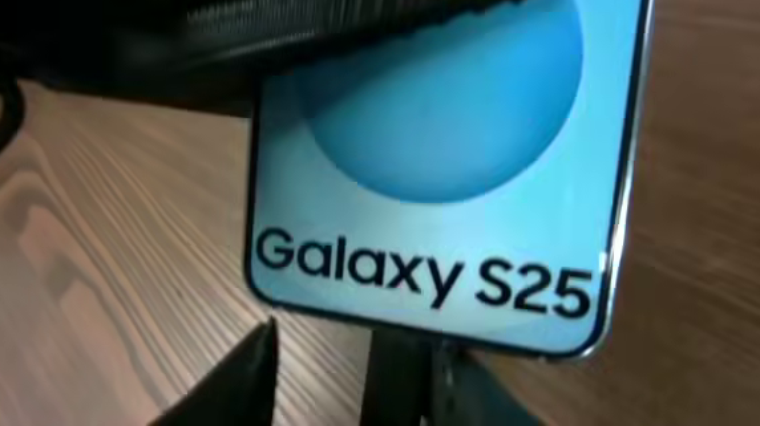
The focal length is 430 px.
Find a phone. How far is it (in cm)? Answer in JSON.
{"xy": [444, 140], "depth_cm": 7.7}
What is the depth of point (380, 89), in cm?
7.9
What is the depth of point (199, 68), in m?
0.069
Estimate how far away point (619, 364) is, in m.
0.177
